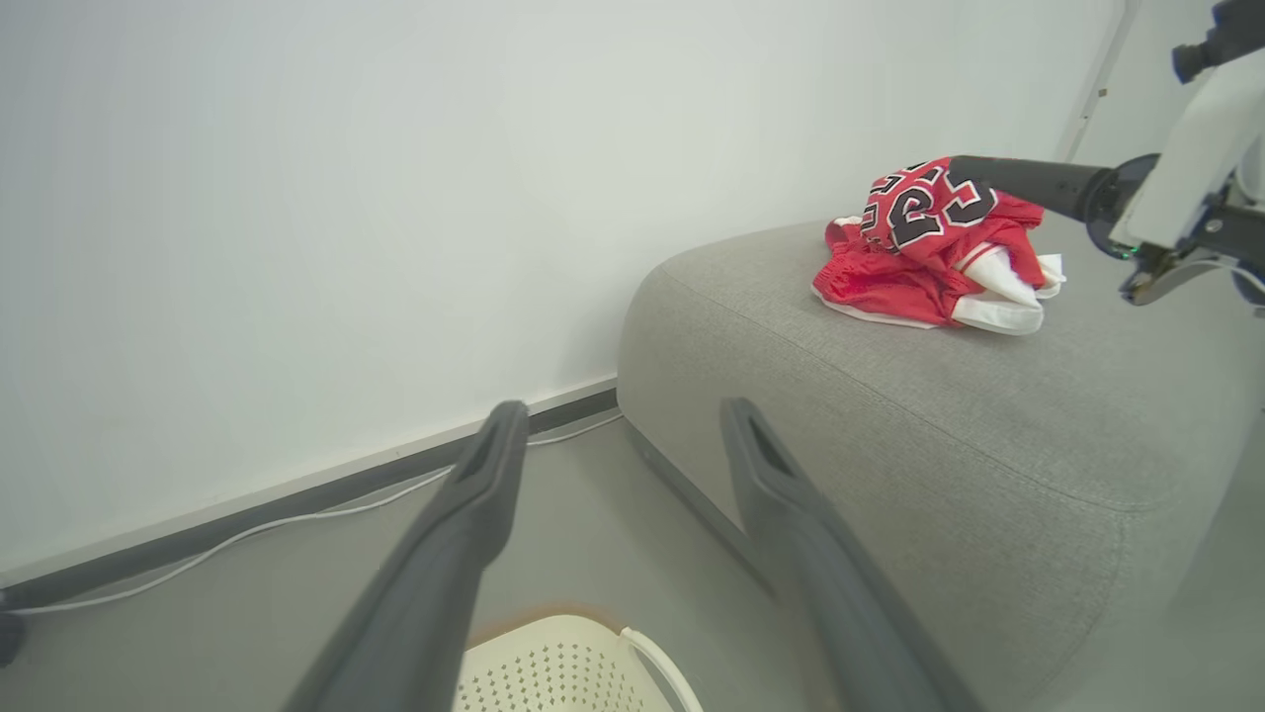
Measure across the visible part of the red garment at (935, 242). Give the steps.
Physical size ≈ 12.3 cm
Endpoints: (921, 320), (948, 175)
Size in the image = sqrt((948 - 921)^2 + (320 - 175)^2) = 147 px
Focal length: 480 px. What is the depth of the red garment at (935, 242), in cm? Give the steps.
Distance from the camera = focal length * physical size / size in the image = 480 * 12.3 / 147 = 40.2 cm
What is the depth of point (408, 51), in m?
0.480
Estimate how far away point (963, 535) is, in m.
0.338
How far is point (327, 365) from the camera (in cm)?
59.7
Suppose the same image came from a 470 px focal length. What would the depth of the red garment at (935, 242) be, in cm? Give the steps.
Distance from the camera = focal length * physical size / size in the image = 470 * 12.3 / 147 = 39.3 cm
